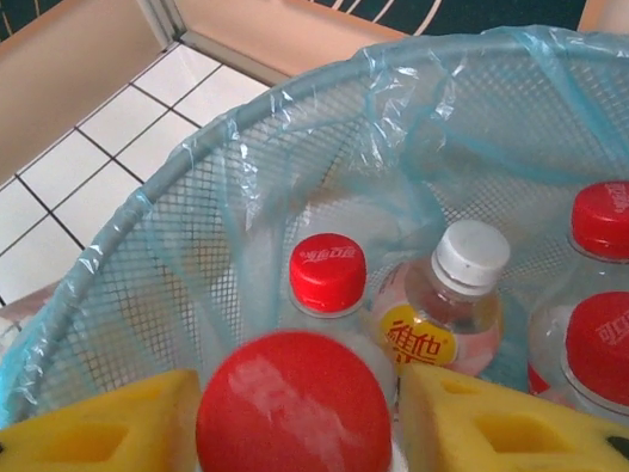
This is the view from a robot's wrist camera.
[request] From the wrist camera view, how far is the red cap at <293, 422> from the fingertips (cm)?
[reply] 2.0 centimetres
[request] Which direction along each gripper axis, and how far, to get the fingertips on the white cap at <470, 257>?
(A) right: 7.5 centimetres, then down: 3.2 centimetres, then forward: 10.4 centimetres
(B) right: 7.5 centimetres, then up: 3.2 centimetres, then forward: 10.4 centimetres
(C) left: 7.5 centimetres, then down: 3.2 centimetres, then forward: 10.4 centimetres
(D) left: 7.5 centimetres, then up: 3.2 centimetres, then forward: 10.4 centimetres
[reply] A
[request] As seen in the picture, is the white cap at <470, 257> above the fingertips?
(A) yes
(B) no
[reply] A
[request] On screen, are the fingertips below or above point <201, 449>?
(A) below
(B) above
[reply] B
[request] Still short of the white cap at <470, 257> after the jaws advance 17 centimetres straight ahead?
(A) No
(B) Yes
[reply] A
